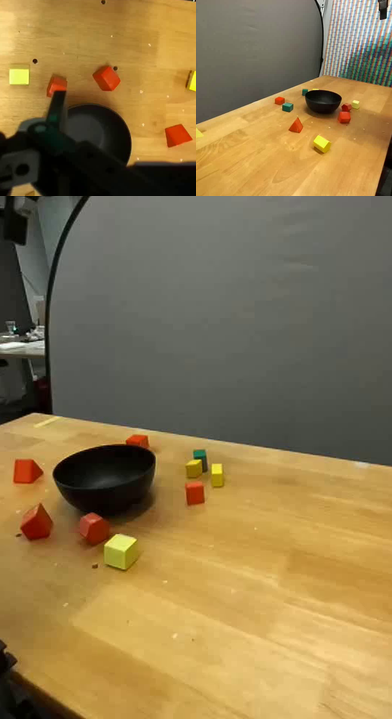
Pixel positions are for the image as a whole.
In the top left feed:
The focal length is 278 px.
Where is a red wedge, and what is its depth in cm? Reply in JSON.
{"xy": [177, 135], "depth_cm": 58.8}
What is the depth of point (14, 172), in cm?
11.2
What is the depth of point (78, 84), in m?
0.548
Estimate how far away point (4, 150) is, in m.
0.105
